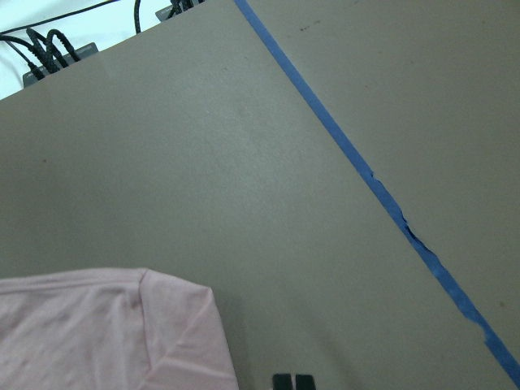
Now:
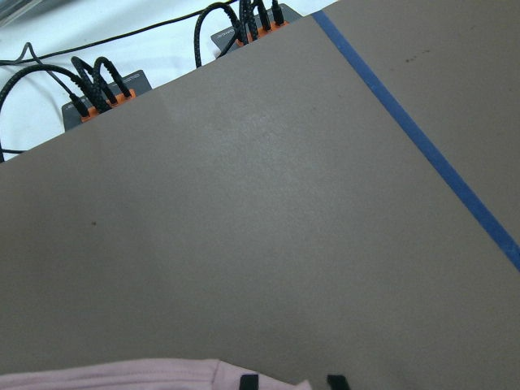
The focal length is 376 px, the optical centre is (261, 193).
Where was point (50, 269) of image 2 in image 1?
[11, 195]
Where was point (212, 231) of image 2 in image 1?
[140, 163]
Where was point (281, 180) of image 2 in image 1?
[196, 124]
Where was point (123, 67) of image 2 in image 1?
[78, 40]
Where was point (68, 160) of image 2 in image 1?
[24, 112]
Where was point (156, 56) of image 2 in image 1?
[107, 30]
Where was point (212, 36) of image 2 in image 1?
[156, 13]
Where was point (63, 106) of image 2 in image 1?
[24, 75]
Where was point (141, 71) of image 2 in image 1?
[93, 43]
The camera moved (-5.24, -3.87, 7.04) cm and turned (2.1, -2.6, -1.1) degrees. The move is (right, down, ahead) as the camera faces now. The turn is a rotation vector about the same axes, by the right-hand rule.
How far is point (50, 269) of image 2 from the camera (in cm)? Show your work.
In image 1: (11, 195)
Lens distortion: small
Corrected for the turn = (11, 195) rotated by (-2.1, 2.6, 1.1) degrees = (35, 204)
Parallax in y = 204 - 269 = -65 px
Pixels from centre = 204 - 193 = 11 px
Depth = (focal length * move down - pixels from centre * move ahead) / parallax = (376 * (-3.87) - 11 * 7.04) / (-65) = (-1455.12 - 77.44) / (-65) = -1532.56 / (-65) = 23.6 cm
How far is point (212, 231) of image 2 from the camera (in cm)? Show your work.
In image 1: (140, 163)
Lens distortion: small
Corrected for the turn = (140, 163) rotated by (-2.1, 2.6, 1.1) degrees = (159, 175)
Parallax in y = 175 - 231 = -56 px
Pixels from centre = 175 - 193 = -18 px
Depth = (focal length * move down - pixels from centre * move ahead) / parallax = (376 * (-3.87) - (-18) * 7.04) / (-56) = (-1455.12 - (-126.72)) / (-56) = -1328.4 / (-56) = 23.7 cm
